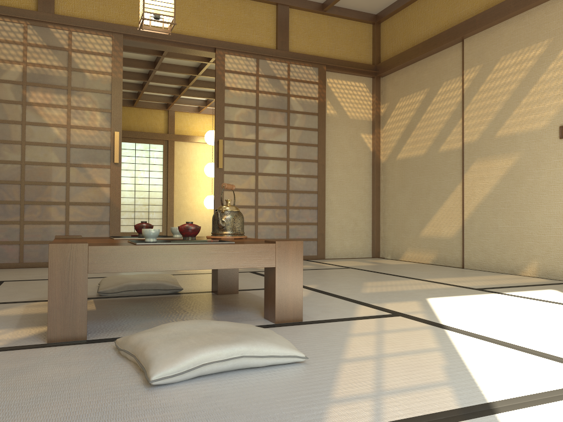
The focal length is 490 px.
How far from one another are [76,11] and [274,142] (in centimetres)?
234

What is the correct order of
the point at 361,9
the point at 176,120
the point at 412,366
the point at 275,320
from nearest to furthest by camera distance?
1. the point at 412,366
2. the point at 275,320
3. the point at 361,9
4. the point at 176,120

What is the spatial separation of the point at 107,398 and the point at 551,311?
213 cm

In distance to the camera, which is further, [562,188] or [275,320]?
[562,188]

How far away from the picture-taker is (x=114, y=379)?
1331 mm

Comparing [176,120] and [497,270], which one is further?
[176,120]

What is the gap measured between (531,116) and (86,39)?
4.07 meters

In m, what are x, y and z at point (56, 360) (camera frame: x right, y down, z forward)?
(-0.69, 0.46, 1.50)

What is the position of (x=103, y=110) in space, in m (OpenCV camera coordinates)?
(-1.71, -0.96, 4.69)

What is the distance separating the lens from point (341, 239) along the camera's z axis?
19.2 feet

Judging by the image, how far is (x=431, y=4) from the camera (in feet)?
17.0

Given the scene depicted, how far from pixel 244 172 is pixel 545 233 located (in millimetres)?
2908

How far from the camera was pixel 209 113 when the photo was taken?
11.2m

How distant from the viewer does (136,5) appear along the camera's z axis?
493 cm

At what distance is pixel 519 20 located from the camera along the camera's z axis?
417cm

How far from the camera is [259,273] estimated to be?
4053mm

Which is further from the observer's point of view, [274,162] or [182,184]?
[182,184]

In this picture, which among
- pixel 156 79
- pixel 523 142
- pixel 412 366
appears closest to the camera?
pixel 412 366

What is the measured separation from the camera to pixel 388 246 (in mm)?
5864

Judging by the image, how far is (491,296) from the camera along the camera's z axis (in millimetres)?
2870

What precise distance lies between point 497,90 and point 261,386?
3990 mm

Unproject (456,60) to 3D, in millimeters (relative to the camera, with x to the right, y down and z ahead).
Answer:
(1749, -1506, 4884)

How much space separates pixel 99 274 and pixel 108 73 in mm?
2016
